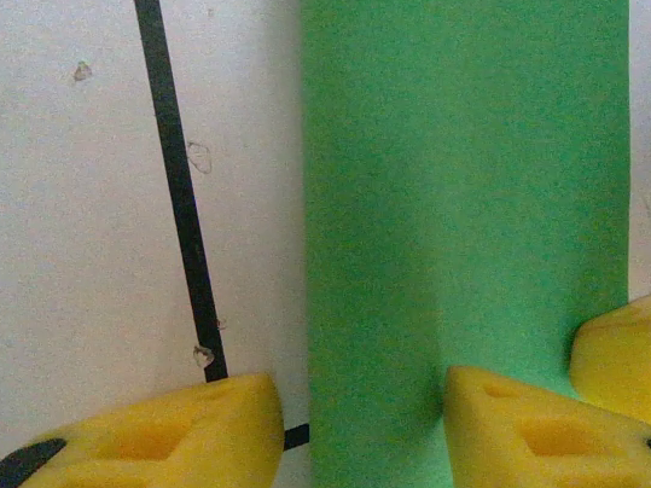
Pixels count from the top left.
Ignoring left-right and up-down, how far ahead of the fingers along the tool axis is the green sheet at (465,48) in cm?
Answer: 3.5 cm
The gripper should point straight at the green sheet. How far must it move in each in-plane direction in cm?
Answer: right: 2.3 cm, up: 5.9 cm
